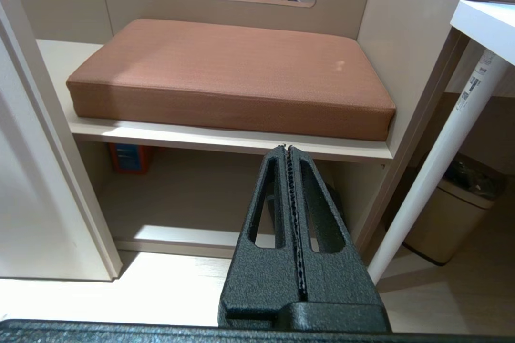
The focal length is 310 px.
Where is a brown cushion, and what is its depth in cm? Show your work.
Position in the image: (231, 72)
Edge pixels: (81, 65), (385, 89)
Apparent size = sqrt((385 - 81)^2 + (89 - 65)^2) = 305 px
Physical size ≈ 67.3 cm
Depth = focal length * physical size / apparent size = 310 * 67.3 / 305 = 68.4 cm
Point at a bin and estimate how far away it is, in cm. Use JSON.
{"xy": [455, 209], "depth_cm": 82.3}
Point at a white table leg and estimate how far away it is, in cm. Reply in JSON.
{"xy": [427, 176], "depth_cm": 57.6}
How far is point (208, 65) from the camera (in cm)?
70.7
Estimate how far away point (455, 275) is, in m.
0.931
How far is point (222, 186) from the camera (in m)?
1.058
